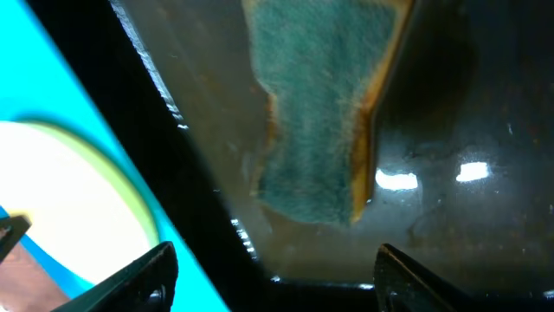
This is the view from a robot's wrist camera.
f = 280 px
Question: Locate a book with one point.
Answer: Can't see any book

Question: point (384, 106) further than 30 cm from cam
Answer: No

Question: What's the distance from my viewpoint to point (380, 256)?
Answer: 9.0 cm

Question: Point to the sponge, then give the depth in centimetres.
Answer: (316, 113), 9.8 cm

